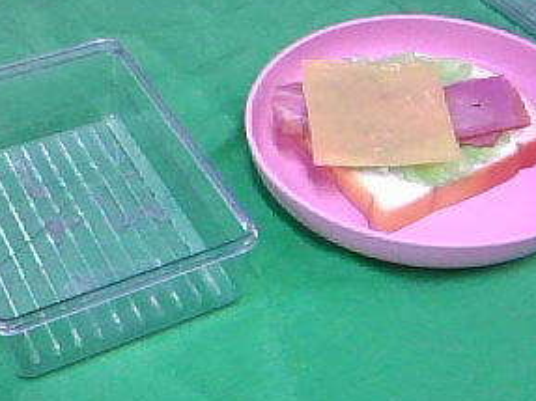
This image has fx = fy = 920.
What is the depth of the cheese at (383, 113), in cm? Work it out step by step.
Physical span ~ 8.0 cm
Edge pixels: (309, 113), (449, 113)
Span in the image = 449 - 309 = 140 px
Distance = focal length * physical span / span in the image = 920 * 8.0 / 140 = 52.6 cm
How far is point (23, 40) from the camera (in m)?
0.640
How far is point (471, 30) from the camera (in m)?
0.589
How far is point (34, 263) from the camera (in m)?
0.496
